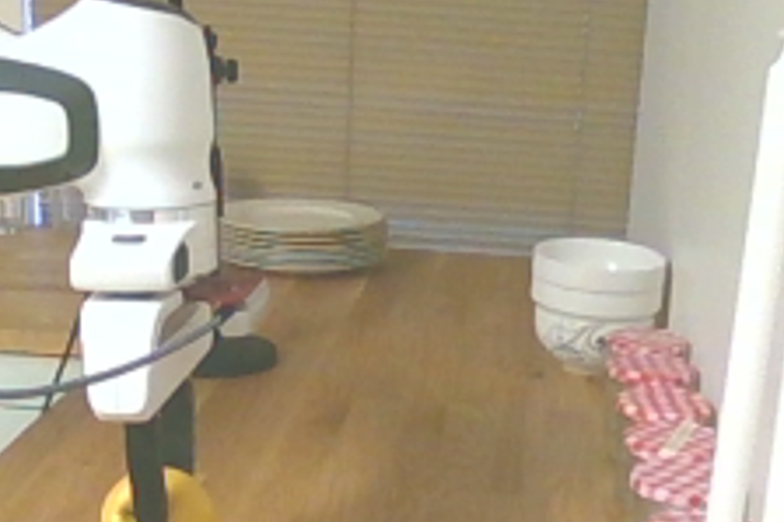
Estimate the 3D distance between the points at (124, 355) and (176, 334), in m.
0.08
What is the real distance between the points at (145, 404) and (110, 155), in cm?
15.8
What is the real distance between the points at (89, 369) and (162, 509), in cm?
12.8
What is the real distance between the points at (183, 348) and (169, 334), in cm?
3.7
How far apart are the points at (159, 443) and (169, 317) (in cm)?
8.3
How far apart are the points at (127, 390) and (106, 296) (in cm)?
6.0
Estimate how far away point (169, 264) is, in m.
0.84
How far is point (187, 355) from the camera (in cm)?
94.4
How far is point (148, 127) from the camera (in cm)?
85.3
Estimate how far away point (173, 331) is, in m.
0.91
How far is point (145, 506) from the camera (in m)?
0.93
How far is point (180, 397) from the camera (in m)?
0.98
